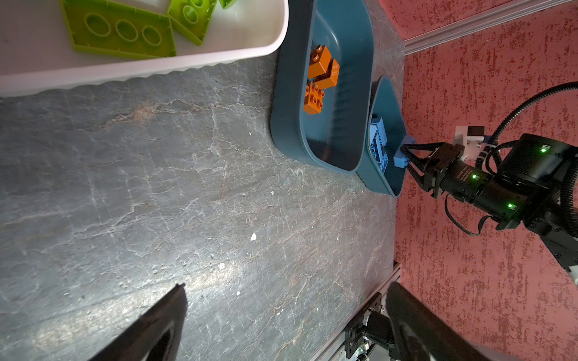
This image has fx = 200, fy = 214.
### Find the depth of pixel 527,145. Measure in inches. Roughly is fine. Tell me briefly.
I'd estimate 12 inches.

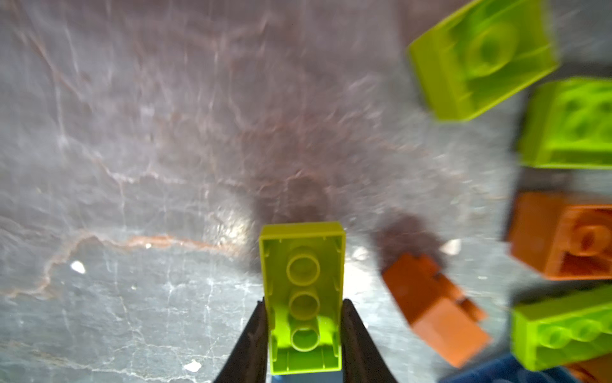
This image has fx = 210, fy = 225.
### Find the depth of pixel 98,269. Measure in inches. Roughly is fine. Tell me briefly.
I'd estimate 4 inches.

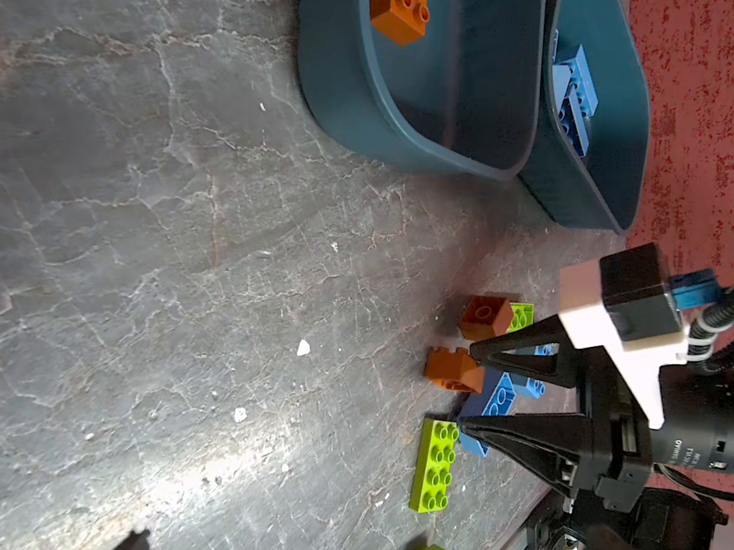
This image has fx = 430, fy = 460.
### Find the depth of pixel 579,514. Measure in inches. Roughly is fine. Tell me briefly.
I'd estimate 18 inches.

